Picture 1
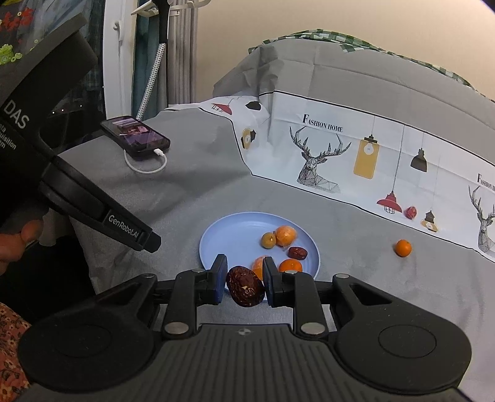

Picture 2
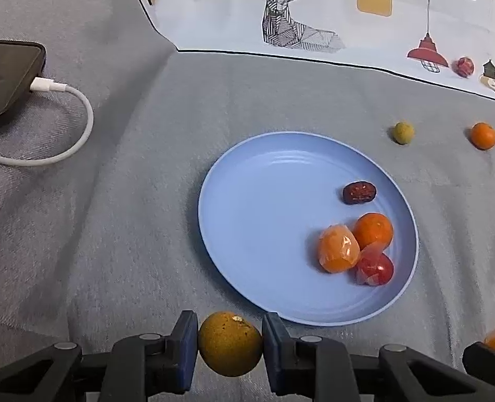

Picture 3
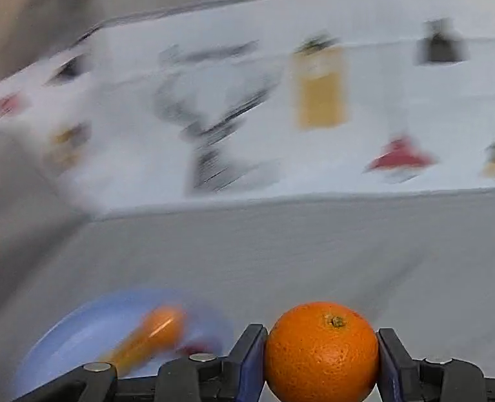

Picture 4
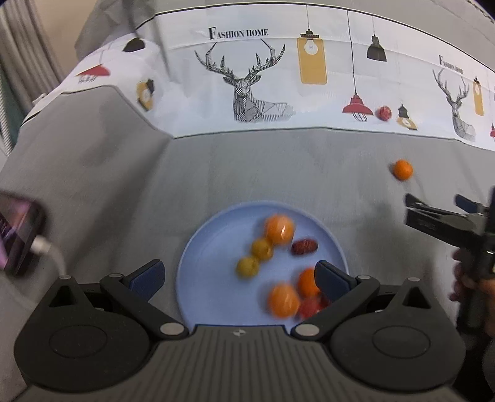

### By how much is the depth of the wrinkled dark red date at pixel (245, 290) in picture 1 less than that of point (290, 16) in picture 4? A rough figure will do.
243 millimetres

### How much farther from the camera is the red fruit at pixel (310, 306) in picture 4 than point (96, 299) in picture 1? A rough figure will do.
159 millimetres

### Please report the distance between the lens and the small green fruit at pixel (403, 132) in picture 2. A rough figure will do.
approximately 438 millimetres

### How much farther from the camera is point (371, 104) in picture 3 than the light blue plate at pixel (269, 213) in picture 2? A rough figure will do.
261 millimetres

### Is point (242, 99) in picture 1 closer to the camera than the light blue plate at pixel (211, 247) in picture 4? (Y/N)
N

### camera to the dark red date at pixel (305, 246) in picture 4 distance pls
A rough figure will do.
approximately 273 millimetres

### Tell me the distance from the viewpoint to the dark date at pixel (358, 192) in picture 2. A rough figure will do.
approximately 362 millimetres

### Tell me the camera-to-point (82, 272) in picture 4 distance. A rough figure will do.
approximately 193 millimetres

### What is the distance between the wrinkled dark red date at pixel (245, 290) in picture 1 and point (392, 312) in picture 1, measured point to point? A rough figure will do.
approximately 78 millimetres

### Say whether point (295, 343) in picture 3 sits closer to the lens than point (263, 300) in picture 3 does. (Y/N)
Y

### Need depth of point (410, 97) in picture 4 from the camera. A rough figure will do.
approximately 414 millimetres

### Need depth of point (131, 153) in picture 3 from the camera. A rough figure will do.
approximately 706 millimetres

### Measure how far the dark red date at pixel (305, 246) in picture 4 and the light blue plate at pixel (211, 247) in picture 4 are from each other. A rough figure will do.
approximately 117 millimetres

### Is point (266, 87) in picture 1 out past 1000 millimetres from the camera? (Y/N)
N

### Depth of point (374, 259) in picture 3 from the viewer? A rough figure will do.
approximately 459 millimetres

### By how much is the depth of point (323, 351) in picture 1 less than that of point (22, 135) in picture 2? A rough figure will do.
152 millimetres

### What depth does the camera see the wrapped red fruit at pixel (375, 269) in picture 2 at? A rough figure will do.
approximately 307 millimetres

